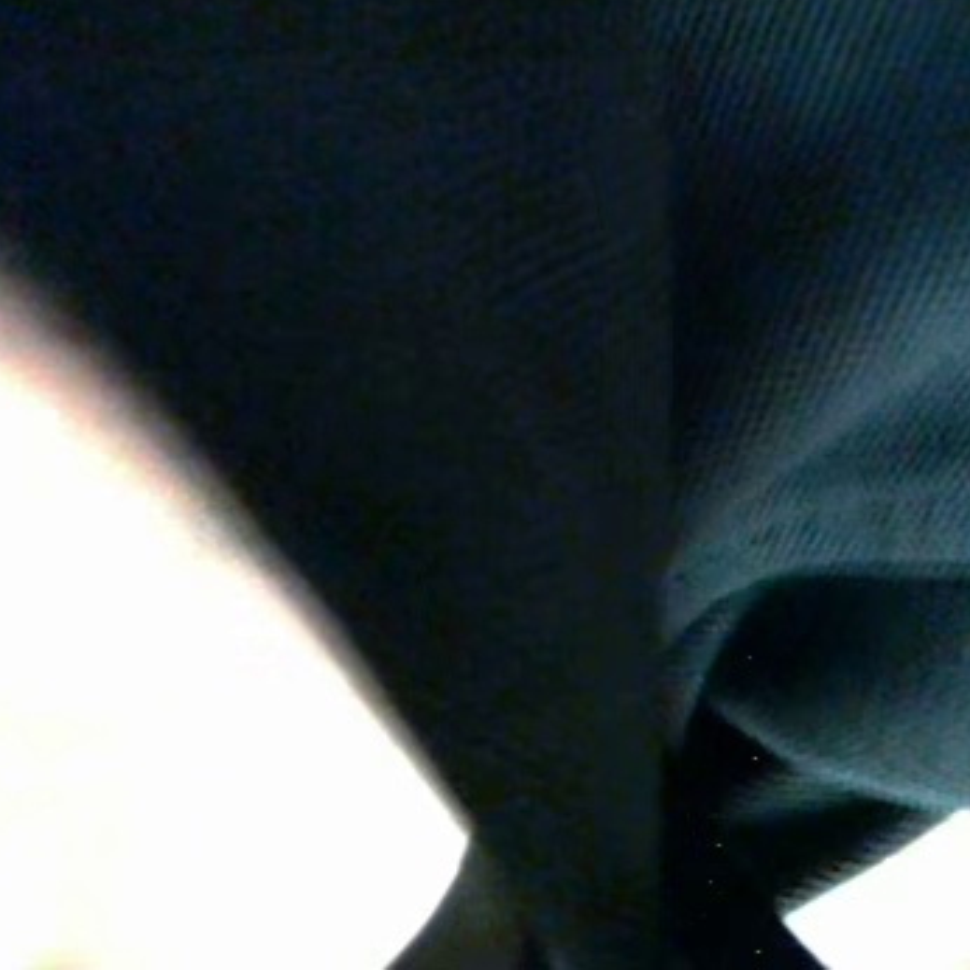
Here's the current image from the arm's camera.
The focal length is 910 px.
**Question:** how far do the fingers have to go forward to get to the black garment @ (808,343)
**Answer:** 9 mm ahead.

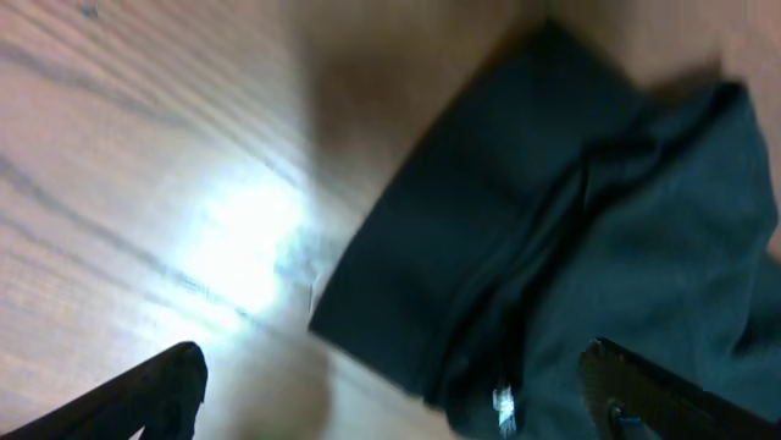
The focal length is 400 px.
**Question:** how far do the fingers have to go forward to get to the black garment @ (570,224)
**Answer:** 102 mm ahead.

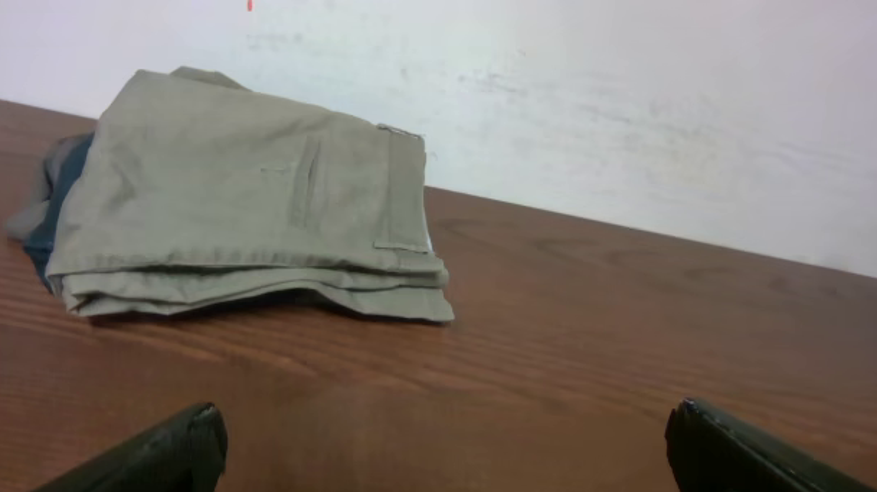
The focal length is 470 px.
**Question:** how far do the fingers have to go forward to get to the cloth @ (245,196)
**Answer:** 268 mm ahead.

